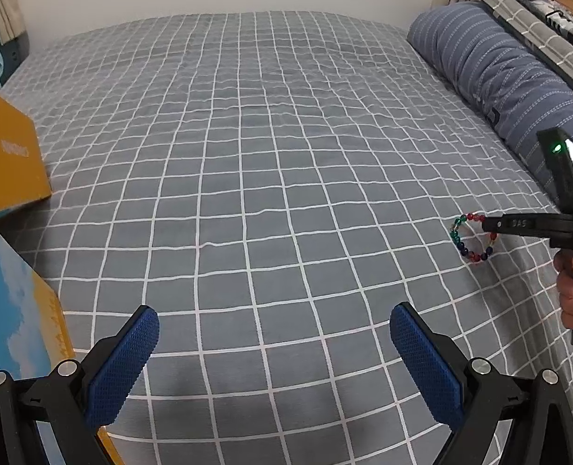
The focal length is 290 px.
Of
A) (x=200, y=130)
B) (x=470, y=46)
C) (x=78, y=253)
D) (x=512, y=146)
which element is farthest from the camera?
(x=470, y=46)

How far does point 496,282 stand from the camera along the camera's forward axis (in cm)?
27.6

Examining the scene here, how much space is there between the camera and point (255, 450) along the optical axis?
0.549 ft

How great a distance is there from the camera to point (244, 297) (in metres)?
0.241

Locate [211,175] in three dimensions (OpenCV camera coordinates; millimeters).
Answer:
(-92, -69, 339)

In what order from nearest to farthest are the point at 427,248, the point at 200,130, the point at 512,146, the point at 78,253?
the point at 78,253 → the point at 427,248 → the point at 200,130 → the point at 512,146

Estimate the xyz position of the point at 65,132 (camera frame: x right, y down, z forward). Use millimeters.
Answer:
(-409, -188, 394)

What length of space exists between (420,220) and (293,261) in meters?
0.173

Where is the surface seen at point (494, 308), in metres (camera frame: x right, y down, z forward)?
(0.236, 0.086, 0.255)

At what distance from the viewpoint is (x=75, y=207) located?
0.935 ft

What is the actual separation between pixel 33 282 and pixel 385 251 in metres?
0.337

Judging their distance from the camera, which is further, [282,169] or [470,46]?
[470,46]

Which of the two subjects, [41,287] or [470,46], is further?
[470,46]

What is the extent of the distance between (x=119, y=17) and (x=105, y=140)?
29.47 inches

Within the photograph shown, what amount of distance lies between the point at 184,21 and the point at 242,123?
636mm

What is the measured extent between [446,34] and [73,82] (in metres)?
1.051

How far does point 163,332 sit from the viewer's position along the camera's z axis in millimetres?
213

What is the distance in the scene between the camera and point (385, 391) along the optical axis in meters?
0.203

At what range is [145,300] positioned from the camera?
0.747 feet

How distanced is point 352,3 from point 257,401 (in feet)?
3.855

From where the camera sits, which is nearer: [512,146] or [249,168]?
[249,168]

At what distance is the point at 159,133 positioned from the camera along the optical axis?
39.4 cm

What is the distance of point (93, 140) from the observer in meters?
0.378
